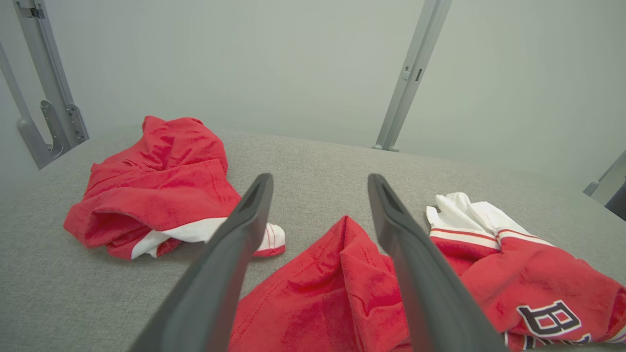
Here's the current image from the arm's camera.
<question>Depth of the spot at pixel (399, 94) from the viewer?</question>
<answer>0.738 m.</answer>
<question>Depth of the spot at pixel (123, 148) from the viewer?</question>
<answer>0.358 m.</answer>
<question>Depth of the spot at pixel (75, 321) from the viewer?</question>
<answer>0.167 m.</answer>
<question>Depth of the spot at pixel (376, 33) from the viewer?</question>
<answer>0.638 m.</answer>
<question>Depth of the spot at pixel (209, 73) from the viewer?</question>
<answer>0.674 m.</answer>
